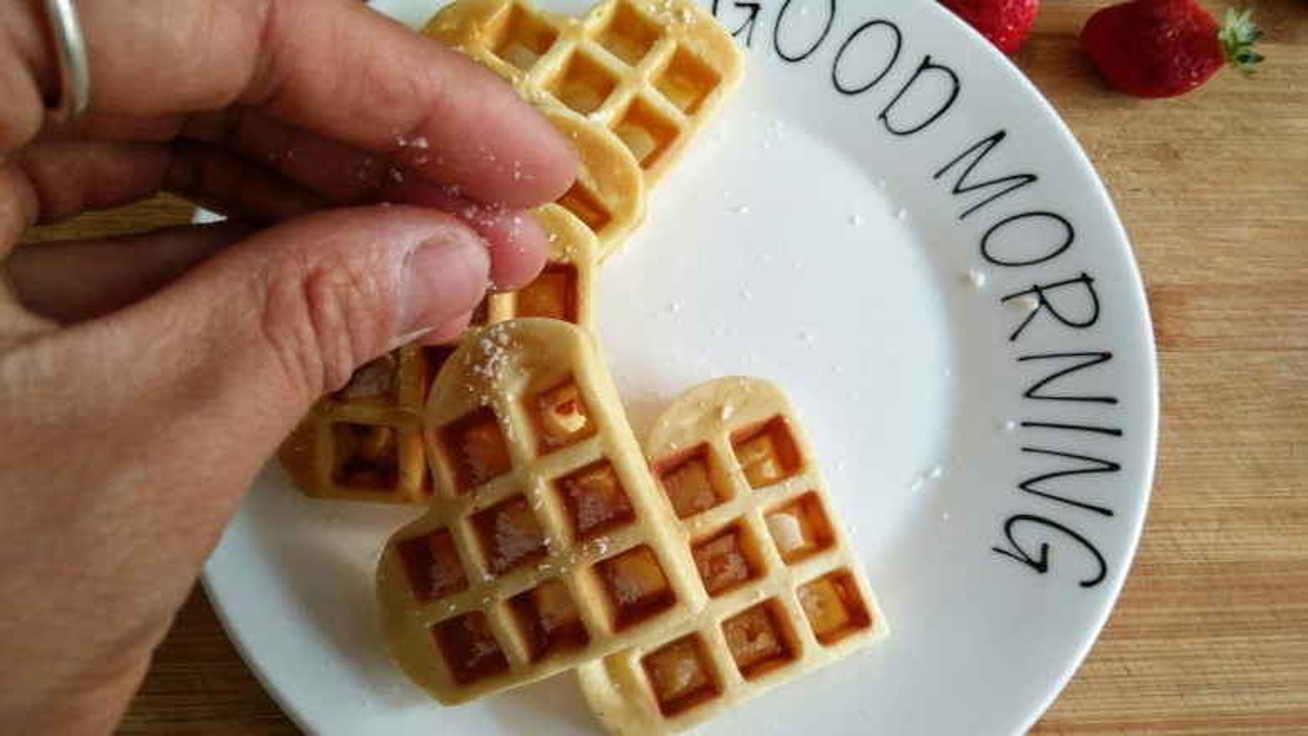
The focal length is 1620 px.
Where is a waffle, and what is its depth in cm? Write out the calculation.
Position in the image: (529, 523)
Opposite edges: (505, 688), (559, 322)
Span in the image = sqrt((559 - 505)^2 + (688 - 322)^2) = 370 px
Real span: about 7.5 cm
Depth = focal length * real span / span in the image = 1620 * 7.5 / 370 = 32.8 cm
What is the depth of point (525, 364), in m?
0.324
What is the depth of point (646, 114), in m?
0.380
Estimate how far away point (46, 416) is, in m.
0.253
